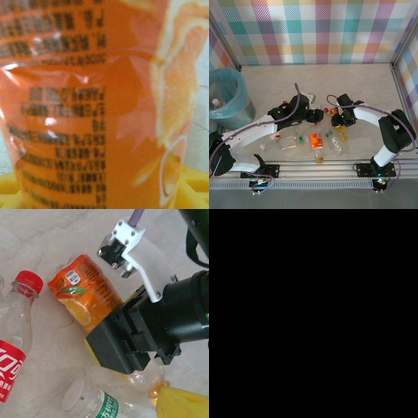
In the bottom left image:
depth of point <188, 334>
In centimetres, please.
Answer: 20.9 centimetres
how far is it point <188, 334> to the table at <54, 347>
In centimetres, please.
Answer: 14.7 centimetres
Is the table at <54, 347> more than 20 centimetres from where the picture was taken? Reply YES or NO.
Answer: YES
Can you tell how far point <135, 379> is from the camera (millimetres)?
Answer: 299 millimetres
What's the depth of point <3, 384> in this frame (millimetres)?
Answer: 182 millimetres
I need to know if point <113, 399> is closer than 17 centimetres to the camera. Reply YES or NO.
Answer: NO
